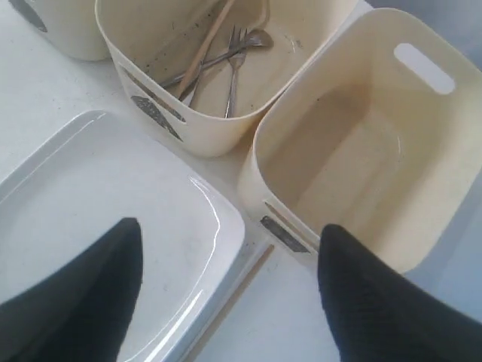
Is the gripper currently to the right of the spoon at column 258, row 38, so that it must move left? No
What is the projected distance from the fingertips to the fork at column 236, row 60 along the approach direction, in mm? 408 millimetres
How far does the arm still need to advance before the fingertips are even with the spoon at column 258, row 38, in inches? 17.1 inches
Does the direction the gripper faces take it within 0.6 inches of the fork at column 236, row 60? No
